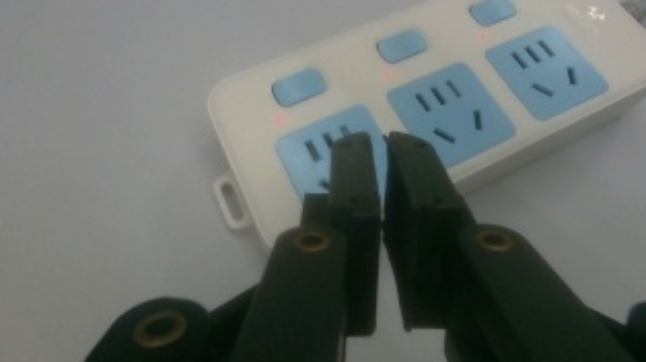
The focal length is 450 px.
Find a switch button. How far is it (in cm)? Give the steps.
Pixel: (299, 85)
Endpoints: (274, 97), (321, 78)
Span in pixels = √((321 - 274)² + (97 - 78)²) = 51 px
Real span ≈ 1.8 cm
Distance from the camera = focal length · real span / span in pixels = 450 · 1.8 / 51 = 15.9 cm
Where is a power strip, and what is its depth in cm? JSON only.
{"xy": [437, 99], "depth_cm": 15.7}
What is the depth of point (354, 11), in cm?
21.7
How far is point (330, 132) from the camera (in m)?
0.15
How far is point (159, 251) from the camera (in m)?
0.16
